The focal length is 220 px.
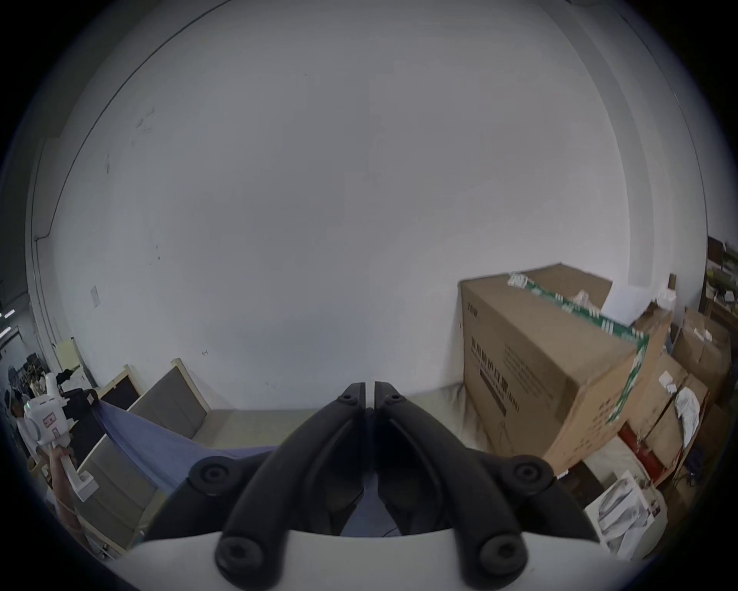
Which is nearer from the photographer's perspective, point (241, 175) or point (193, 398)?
point (241, 175)

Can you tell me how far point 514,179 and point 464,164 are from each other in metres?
0.22

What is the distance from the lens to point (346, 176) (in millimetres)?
678

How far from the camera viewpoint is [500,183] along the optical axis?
66.0cm

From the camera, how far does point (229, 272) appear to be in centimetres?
78.6

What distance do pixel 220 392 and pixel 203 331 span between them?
0.40 meters

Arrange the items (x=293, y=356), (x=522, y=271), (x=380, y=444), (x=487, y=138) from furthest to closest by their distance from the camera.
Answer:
(x=293, y=356), (x=522, y=271), (x=487, y=138), (x=380, y=444)

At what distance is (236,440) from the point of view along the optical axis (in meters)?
0.79

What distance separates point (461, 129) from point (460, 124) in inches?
0.72

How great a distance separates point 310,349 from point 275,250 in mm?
426

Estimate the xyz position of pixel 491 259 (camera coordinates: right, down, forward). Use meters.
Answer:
(0.479, -0.142, 0.757)

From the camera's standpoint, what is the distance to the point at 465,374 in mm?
885

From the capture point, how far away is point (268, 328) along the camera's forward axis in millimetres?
860

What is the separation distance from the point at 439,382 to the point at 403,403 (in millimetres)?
981

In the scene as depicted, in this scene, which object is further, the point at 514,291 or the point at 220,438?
the point at 220,438

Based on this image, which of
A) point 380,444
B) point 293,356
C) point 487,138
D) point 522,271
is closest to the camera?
point 380,444

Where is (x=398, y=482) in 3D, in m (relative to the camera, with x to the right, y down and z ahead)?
(0.012, 0.077, 0.068)

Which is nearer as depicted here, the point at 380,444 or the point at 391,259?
the point at 380,444

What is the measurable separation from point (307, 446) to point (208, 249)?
991 mm

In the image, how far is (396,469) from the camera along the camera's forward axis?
0.231 ft

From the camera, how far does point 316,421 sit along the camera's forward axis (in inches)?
2.86

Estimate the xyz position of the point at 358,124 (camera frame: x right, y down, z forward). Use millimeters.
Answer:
(-38, -600, 613)

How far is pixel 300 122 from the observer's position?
0.61 metres
